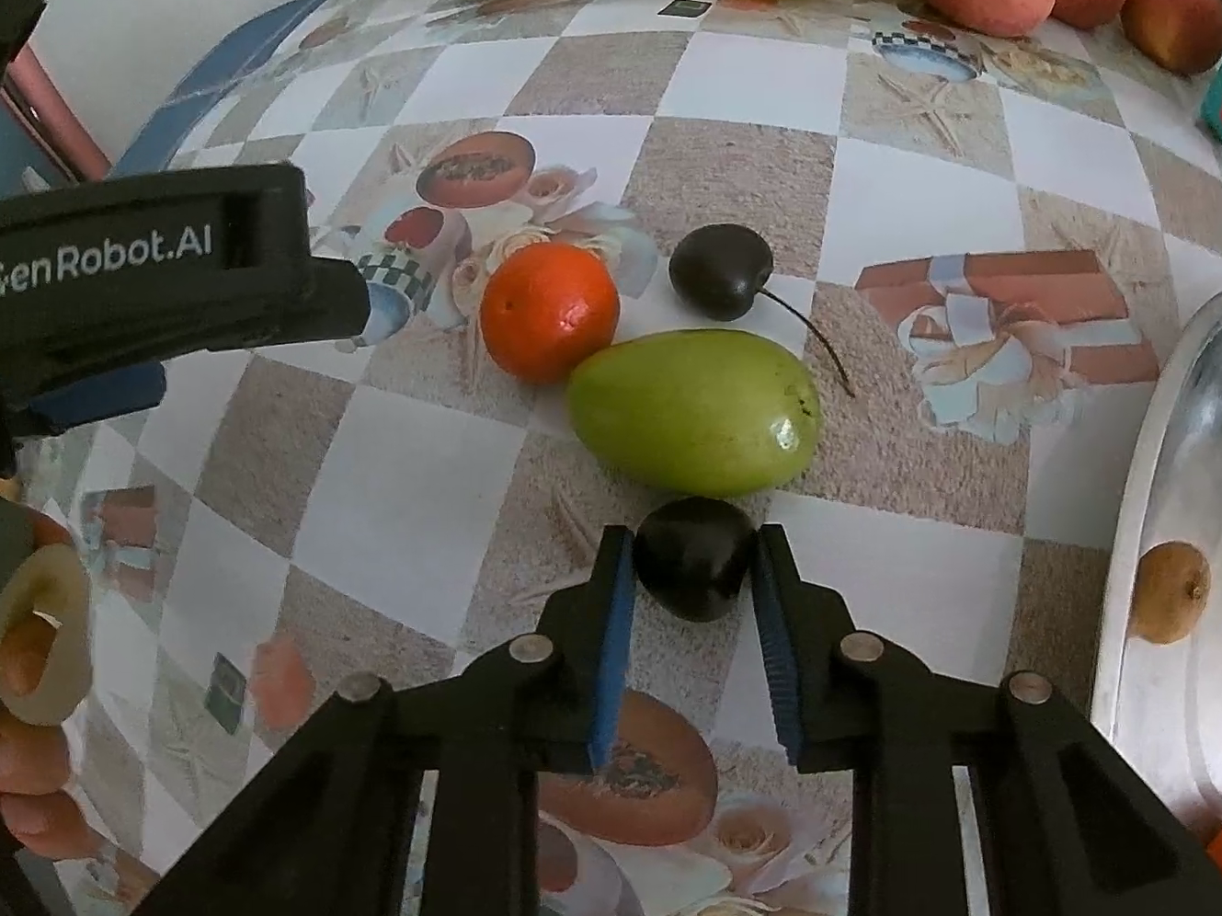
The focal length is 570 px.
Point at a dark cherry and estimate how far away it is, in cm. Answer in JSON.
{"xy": [694, 566], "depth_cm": 10.6}
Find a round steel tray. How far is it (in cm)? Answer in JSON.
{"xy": [1140, 501], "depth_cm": 9.0}
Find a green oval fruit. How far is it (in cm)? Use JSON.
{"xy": [694, 409], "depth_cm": 11.2}
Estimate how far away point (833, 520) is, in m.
0.130
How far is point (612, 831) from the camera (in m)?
0.103
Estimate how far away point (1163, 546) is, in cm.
9.8
